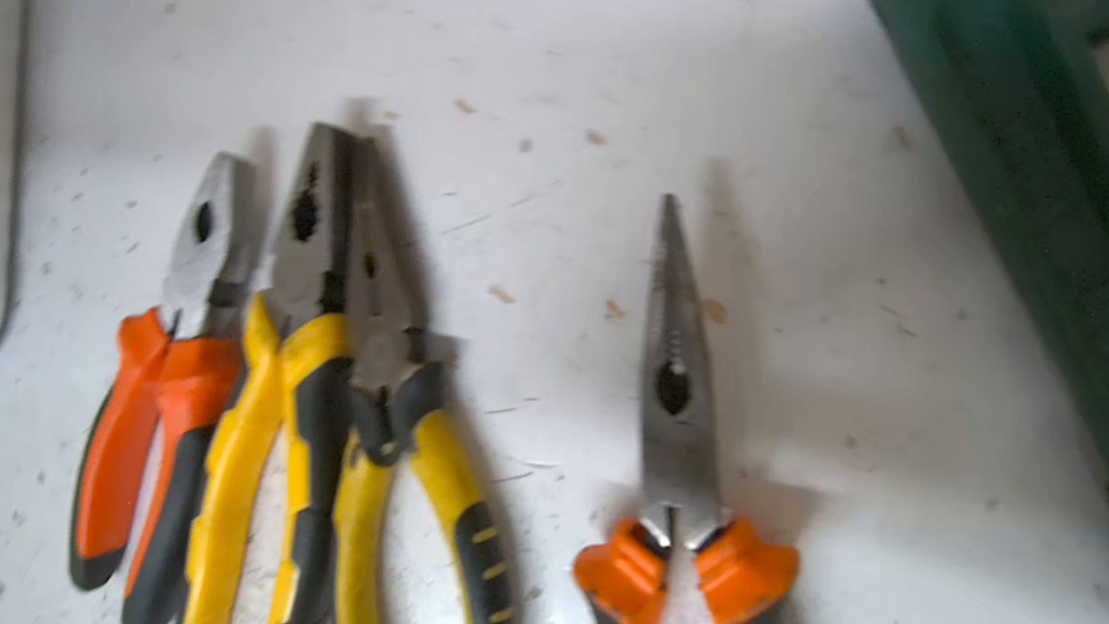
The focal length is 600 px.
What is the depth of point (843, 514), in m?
0.140
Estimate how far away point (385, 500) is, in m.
0.180
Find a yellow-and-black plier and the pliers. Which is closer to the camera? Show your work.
Yellow-and-black plier: pixel (397, 375), depth ≈ 17.0 cm
Pliers: pixel (685, 521), depth ≈ 13.8 cm
Depths: 13.8 < 17.0
Closer: pliers
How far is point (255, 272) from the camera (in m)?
0.202
